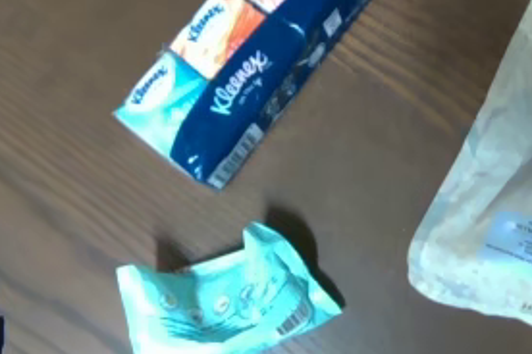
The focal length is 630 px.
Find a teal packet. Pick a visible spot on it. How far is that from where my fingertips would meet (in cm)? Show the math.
Where the fingertips would meet: pixel (288, 318), depth ≈ 9.5 cm
Teal packet: pixel (216, 310), depth ≈ 37.8 cm
Forward = object depth − fingertip depth = 37.8 − 9.5 = 28.3 cm
Right of the fingertips ≈ -4.6 cm
Down from the fingertips ≈ 9.5 cm
Distance = √(forward² + right² + down²) = √(28.3² + (-4.6)² + 9.5²) = 30.2 cm
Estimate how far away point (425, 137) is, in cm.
41.6
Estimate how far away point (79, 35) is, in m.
0.459
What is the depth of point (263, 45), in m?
0.379
